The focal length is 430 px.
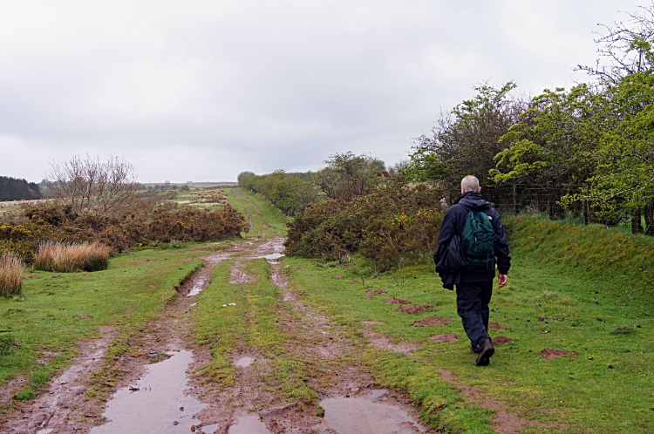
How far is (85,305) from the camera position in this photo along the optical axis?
37.9 ft

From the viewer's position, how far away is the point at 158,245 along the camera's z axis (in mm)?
33938

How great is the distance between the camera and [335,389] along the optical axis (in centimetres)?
579

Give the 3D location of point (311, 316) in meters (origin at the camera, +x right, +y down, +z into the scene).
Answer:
(-0.38, 2.46, 10.58)

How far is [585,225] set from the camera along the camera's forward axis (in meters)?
15.3

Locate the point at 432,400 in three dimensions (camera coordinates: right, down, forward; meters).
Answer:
(1.22, 2.13, 4.98)

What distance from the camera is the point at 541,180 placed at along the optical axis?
62.0ft

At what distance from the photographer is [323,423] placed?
15.8 feet

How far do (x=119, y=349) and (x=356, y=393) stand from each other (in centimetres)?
471

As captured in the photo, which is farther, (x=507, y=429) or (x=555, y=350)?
(x=555, y=350)

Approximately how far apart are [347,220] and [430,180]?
5.29m

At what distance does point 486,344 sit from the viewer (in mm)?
5750

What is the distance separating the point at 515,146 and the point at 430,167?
6.55 m

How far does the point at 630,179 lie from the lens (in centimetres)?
907

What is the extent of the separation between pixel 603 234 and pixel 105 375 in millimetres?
14251

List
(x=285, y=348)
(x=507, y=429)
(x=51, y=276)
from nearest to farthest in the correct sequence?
(x=507, y=429) < (x=285, y=348) < (x=51, y=276)

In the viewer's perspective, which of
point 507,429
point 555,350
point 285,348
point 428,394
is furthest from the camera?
point 285,348

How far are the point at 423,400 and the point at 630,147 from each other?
25.9 feet

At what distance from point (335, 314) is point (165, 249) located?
25540mm

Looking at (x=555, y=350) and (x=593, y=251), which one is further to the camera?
(x=593, y=251)

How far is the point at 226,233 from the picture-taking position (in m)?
41.4

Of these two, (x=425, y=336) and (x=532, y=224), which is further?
(x=532, y=224)

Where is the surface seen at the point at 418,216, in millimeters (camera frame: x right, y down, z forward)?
(3938, -19, 18531)
